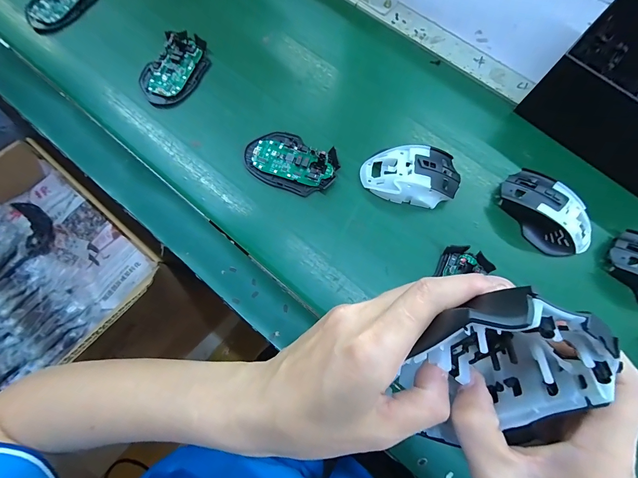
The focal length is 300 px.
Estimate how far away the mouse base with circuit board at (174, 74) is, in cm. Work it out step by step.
Opposite edges: (196, 34), (153, 106)
Actual size ≈ 11.2 cm
Size in pixels = √((196 - 153)² + (106 - 34)²) = 84 px
Depth = focal length · actual size / size in pixels = 300 · 11.2 / 84 = 40.0 cm
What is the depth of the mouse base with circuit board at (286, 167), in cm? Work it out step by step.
Opposite edges: (245, 149), (335, 177)
Actual size ≈ 11.5 cm
Size in pixels = √((335 - 245)² + (177 - 149)²) = 94 px
Depth = focal length · actual size / size in pixels = 300 · 11.5 / 94 = 36.7 cm
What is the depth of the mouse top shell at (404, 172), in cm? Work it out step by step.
Opposite edges: (360, 167), (460, 183)
Actual size ≈ 12.0 cm
Size in pixels = √((460 - 360)² + (183 - 167)²) = 101 px
Depth = focal length · actual size / size in pixels = 300 · 12.0 / 101 = 35.6 cm
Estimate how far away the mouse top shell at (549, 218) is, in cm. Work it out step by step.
Opposite edges: (509, 175), (585, 251)
Actual size ≈ 12.6 cm
Size in pixels = √((585 - 509)² + (251 - 175)²) = 107 px
Depth = focal length · actual size / size in pixels = 300 · 12.6 / 107 = 35.3 cm
